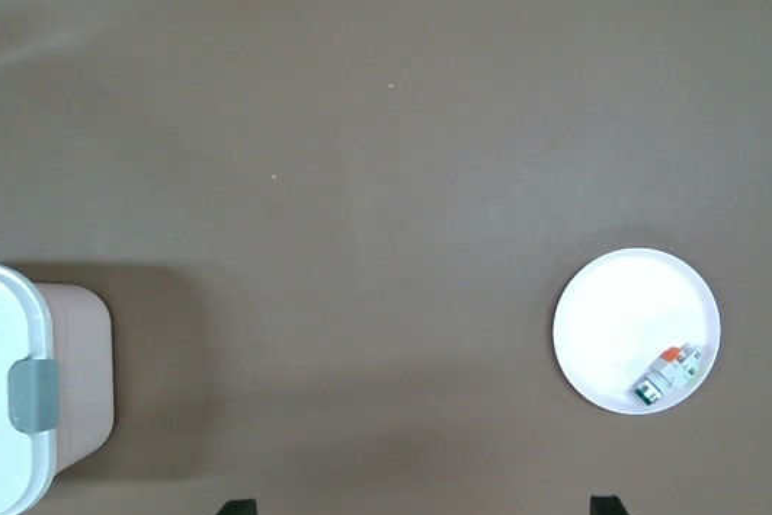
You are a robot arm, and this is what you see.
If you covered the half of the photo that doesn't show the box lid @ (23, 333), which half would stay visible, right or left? left
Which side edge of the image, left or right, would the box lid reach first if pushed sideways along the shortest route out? left
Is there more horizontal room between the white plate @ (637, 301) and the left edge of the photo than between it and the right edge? yes
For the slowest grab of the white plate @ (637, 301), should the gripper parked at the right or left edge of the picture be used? left
